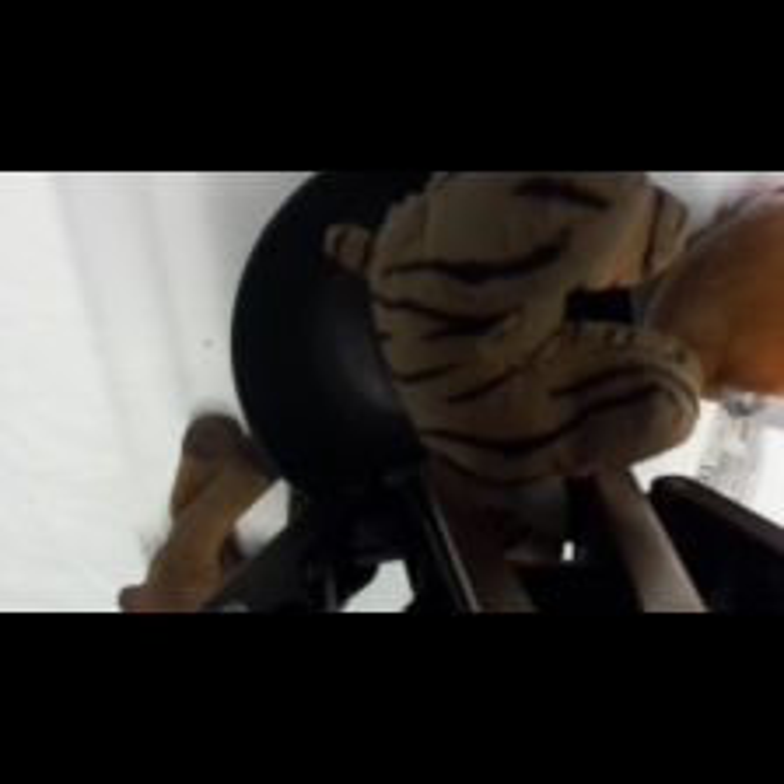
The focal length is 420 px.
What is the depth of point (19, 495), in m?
0.247
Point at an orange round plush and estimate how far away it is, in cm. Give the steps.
Location: (726, 299)
Endpoints: (715, 232), (715, 397)
Span in pixels = 397 - 232 = 165 px
Physical span ≈ 7.9 cm
Depth = focal length * physical span / span in pixels = 420 * 7.9 / 165 = 20.1 cm
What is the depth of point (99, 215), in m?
0.208
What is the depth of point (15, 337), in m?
0.221
